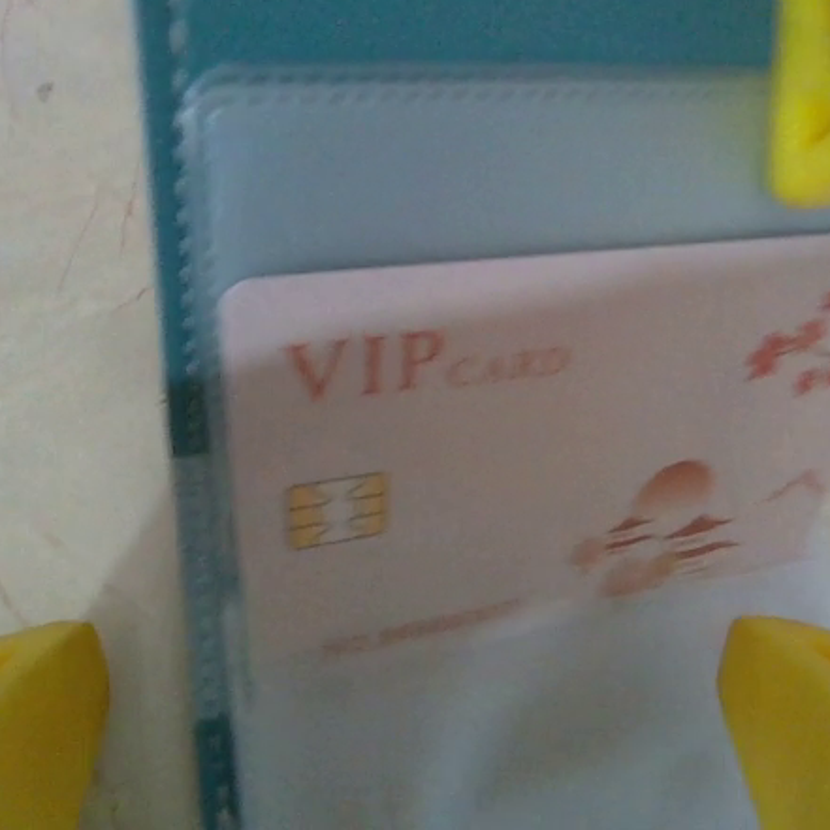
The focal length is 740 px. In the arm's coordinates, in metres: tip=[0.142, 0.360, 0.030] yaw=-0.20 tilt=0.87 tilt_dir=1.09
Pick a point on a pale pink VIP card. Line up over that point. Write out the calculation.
Pale pink VIP card: pixel (561, 473)
Going straight down, the gripper lands at: (389, 660)
Error right in the image ≈ 0.016 m
Error up in the image ≈ 0.022 m
Image right, in the arm's axes = (cos(yaw), sin(yaw)) = (cos(-0.20), sin(-0.20)) = (0.980, -0.199)
Image up, in the arm's axes = (-sin(yaw), cos(yaw)) = (0.199, 0.980)
Move = error right × image right + error up × image up = 0.016 × (0.980, -0.199) + 0.022 × (0.199, 0.980) = (0.020, 0.018) m
Target = tip + move = (0.142, 0.360) + (0.020, 0.018) = (0.162, 0.378) m
Length of the move = √(0.020² + 0.018²) = 0.027 m
Lined up already (within 0.02 m)? 0.027 ≥ 0.02, so no
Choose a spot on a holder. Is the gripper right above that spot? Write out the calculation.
Holder: pixel (467, 21)
Going straight down, the gripper lands at: (389, 660)
Error right in the image ≈ -0.012 m, ignoring height (the point only appears right of the landing spot because of the viewpoint)
Error up in the image ≈ 0.046 m
Image right, in the arm's axes = (cos(yaw), sin(yaw)) = (cos(-0.20), sin(-0.20)) = (0.980, -0.199)
Image up, in the arm's axes = (-sin(yaw), cos(yaw)) = (0.199, 0.980)
Move = error right × image right + error up × image up = -0.012 × (0.980, -0.199) + 0.046 × (0.199, 0.980) = (-0.003, 0.047) m
Target = tip + move = (0.142, 0.360) + (-0.003, 0.047) = (0.139, 0.407) m
Length of the move = √((-0.003)² + 0.047²) = 0.047 m
Lined up (within 0.02 m)? 0.047 ≥ 0.02, so no
